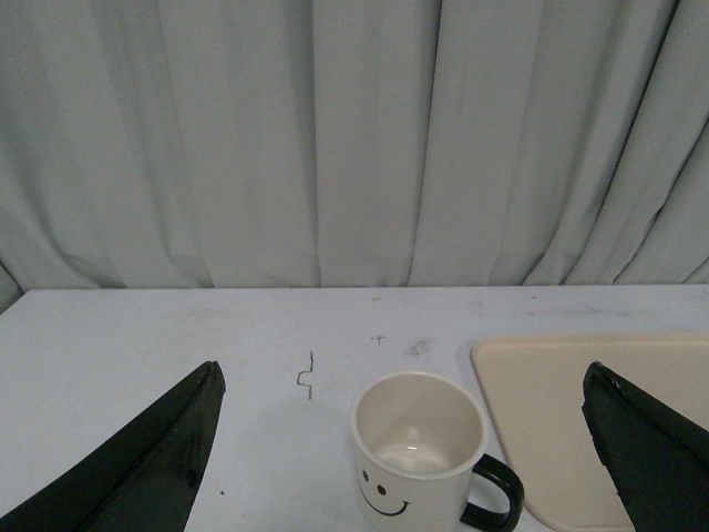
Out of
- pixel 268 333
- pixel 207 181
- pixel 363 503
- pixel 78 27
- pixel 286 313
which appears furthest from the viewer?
pixel 286 313

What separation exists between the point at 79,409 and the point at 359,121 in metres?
0.393

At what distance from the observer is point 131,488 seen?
6.6 cm

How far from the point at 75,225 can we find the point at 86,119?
0.151m

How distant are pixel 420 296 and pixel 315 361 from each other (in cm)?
18.4

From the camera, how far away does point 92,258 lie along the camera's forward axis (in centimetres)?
56.9

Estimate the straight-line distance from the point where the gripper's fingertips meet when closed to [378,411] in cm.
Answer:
25.9

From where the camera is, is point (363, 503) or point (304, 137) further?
point (304, 137)

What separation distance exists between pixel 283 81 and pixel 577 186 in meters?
0.348

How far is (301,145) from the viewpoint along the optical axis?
0.473 m

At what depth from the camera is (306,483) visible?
0.352 metres

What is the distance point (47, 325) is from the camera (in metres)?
0.536

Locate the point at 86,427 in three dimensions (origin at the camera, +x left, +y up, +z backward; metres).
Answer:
(0.244, -0.141, -0.400)

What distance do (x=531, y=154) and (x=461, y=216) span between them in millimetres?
102

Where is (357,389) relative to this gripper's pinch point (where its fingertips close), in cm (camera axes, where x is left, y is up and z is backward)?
(0.6, -9.6, -34.2)

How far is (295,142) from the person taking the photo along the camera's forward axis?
470 mm

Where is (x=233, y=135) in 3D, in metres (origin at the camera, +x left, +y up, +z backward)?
(0.125, 0.141, -0.456)

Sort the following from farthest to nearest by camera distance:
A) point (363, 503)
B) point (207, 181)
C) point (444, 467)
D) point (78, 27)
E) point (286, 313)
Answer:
point (286, 313)
point (207, 181)
point (78, 27)
point (444, 467)
point (363, 503)

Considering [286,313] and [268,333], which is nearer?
[268,333]

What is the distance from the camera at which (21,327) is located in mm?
532

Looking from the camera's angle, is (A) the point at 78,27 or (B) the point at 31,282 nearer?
(A) the point at 78,27

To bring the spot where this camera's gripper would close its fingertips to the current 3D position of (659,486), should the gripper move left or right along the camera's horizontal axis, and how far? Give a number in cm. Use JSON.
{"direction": "right", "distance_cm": 4.6}

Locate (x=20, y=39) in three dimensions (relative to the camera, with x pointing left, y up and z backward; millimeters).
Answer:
(309, 216, -407)

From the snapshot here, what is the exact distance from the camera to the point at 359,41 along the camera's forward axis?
0.407 metres

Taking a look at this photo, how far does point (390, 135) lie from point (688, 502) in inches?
16.90

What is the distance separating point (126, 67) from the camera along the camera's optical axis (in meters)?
0.423

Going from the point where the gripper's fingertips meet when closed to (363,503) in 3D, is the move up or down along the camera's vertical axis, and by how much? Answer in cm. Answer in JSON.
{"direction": "down", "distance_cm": 14.7}
